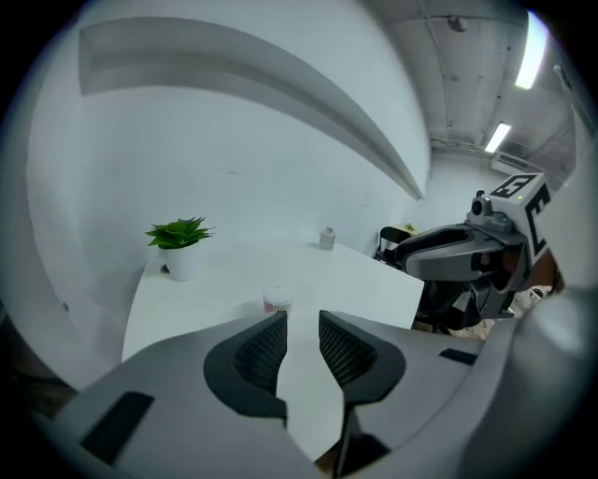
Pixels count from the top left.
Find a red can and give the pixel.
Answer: I can't spot any red can.
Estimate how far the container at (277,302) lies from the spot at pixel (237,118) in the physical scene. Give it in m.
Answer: It comes to 0.596 m.
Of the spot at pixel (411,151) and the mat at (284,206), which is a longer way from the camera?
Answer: I don't see the mat anywhere in the frame.
